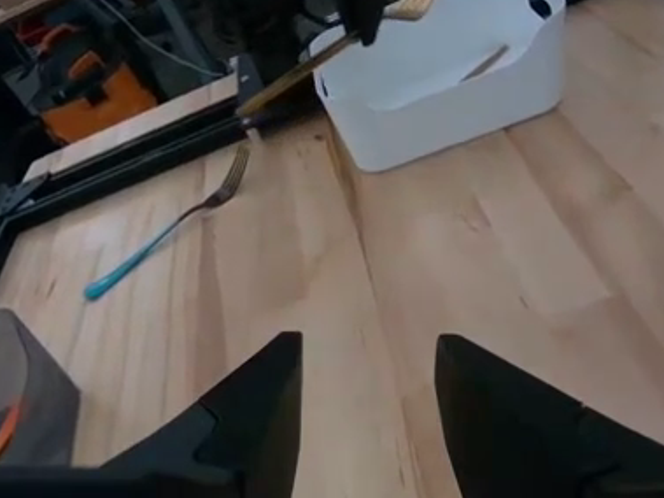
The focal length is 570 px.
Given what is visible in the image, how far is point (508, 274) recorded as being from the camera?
14.33 inches

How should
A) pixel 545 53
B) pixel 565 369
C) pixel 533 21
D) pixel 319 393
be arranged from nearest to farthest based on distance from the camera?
pixel 565 369 → pixel 319 393 → pixel 545 53 → pixel 533 21

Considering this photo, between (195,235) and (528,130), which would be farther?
(195,235)

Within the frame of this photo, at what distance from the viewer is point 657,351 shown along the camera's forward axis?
29.2cm

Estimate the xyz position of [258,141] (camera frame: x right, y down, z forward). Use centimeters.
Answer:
(-7.9, -11.5, 60.9)

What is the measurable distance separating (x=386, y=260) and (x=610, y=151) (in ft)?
0.59

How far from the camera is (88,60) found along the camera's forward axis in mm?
2454

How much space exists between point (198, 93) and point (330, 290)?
44.0cm

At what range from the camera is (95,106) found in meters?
2.44

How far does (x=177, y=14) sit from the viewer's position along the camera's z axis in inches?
109.65

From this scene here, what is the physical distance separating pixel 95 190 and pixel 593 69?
1.714ft

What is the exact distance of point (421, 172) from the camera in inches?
18.56

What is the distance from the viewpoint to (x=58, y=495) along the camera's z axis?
3.4 cm

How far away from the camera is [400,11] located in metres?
0.42

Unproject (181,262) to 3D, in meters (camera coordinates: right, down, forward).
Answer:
(-0.134, 0.012, 0.502)

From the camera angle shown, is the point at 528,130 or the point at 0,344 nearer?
the point at 0,344

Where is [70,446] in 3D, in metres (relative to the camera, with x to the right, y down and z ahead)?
(-0.184, 0.139, 0.392)

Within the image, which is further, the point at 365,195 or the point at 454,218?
the point at 365,195

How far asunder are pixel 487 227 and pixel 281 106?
0.956 feet

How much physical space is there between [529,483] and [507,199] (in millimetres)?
364

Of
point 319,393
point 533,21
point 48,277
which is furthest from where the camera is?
point 48,277

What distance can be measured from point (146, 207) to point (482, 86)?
35.5 cm

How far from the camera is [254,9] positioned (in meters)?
0.52
